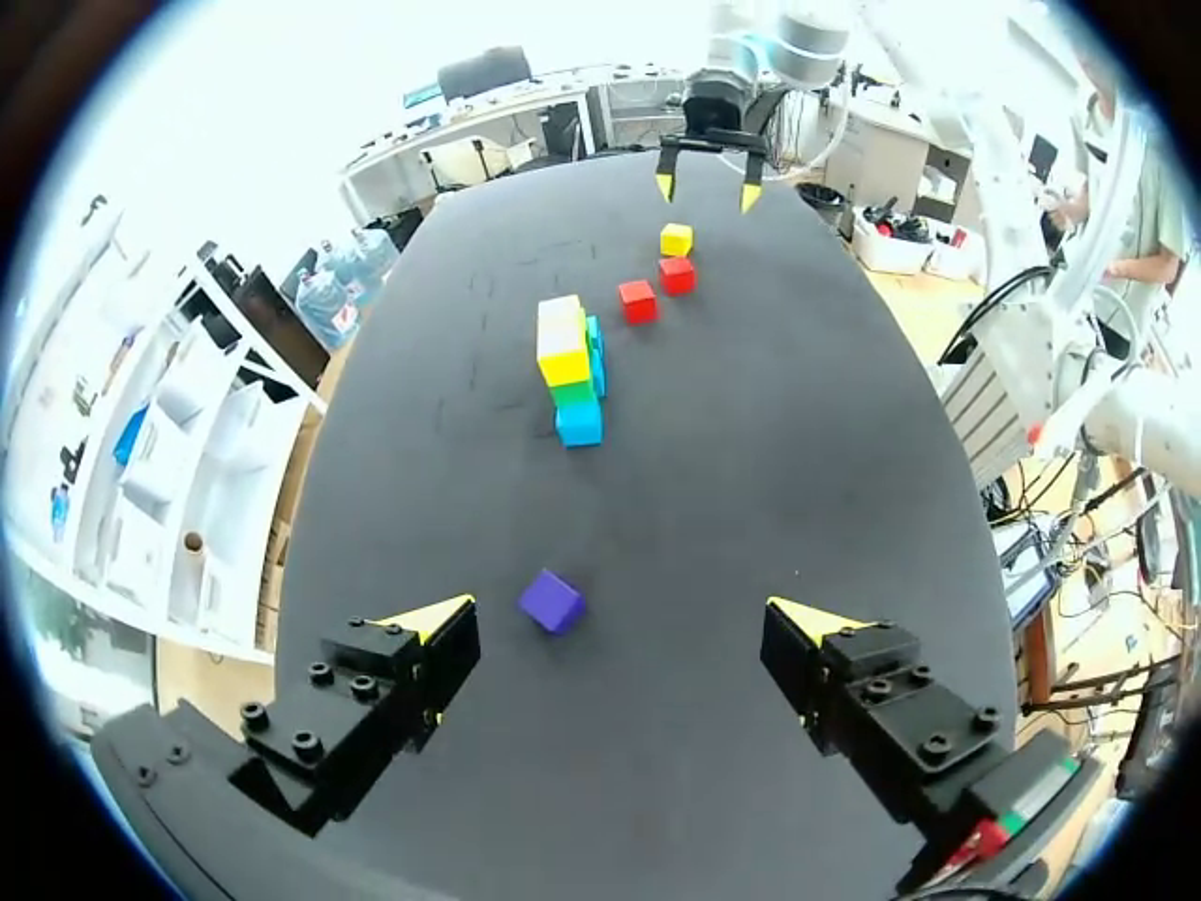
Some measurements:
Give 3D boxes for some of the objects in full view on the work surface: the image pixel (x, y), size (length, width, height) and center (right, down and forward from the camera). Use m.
purple cube: [548, 599]; [0.034, 0.032, 0.029]; [-0.029, 0.102, 0.247] m

